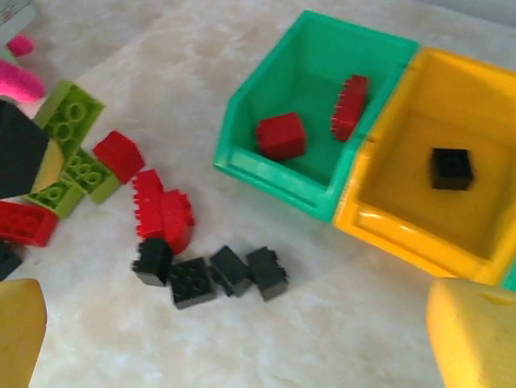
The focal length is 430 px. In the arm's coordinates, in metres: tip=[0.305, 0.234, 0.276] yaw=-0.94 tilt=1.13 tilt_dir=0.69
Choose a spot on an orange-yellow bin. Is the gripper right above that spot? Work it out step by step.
Orange-yellow bin: at (453, 101)
Going straight down, the gripper lands: below the image
Offset right in the image ≈ 0.182 m
Offset up in the image ≈ 0.247 m
Image right, in the arm's axes = (cos(yaw), sin(yaw)) = (cos(-0.94), sin(-0.94)) = (0.590, -0.808)
Image up, in the arm's axes = (-sin(yaw), cos(yaw)) = (0.808, 0.590)
Move = offset right × image right + offset up × image up = 0.182 × (0.590, -0.808) + 0.247 × (0.808, 0.590) = (0.307, -0.001) m
Goal = tip + move = (0.305, 0.234) + (0.307, -0.001) = (0.612, 0.233) m
Distance to move = √(0.307² + (-0.001)²) = 0.307 m
Lined up (within 0.02 m)? 0.307 ≥ 0.02, so no
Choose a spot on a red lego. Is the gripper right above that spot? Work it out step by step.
Red lego: at (28, 225)
Going straight down, the gripper lands: below the image
Offset right in the image ≈ -0.224 m
Offset up in the image ≈ 0.156 m
Image right, in the arm's axes = (cos(yaw), sin(yaw)) = (cos(-0.94), sin(-0.94)) = (0.590, -0.808)
Image up, in the arm's axes = (-sin(yaw), cos(yaw)) = (0.808, 0.590)
Move = offset right × image right + offset up × image up = -0.224 × (0.590, -0.808) + 0.156 × (0.808, 0.590) = (-0.006, 0.273) m
Goal = tip + move = (0.305, 0.234) + (-0.006, 0.273) = (0.299, 0.507) m
Distance to move = √((-0.006)² + 0.273²) = 0.273 m
Lined up (within 0.02 m)? 0.273 ≥ 0.02, so no
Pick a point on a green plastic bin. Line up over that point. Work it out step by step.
Green plastic bin: at (324, 50)
Going straight down, the gripper lands: below the image
Offset right in the image ≈ 0.071 m
Offset up in the image ≈ 0.323 m
Image right, in the arm's axes = (cos(yaw), sin(yaw)) = (cos(-0.94), sin(-0.94)) = (0.590, -0.808)
Image up, in the arm's axes = (-sin(yaw), cos(yaw)) = (0.808, 0.590)
Move = offset right × image right + offset up × image up = 0.071 × (0.590, -0.808) + 0.323 × (0.808, 0.590) = (0.303, 0.133) m
Goal = tip + move = (0.305, 0.234) + (0.303, 0.133) = (0.608, 0.367) m
Distance to move = √(0.303² + 0.133²) = 0.331 m
Already lined up (within 0.02 m)? 0.331 ≥ 0.02, so no
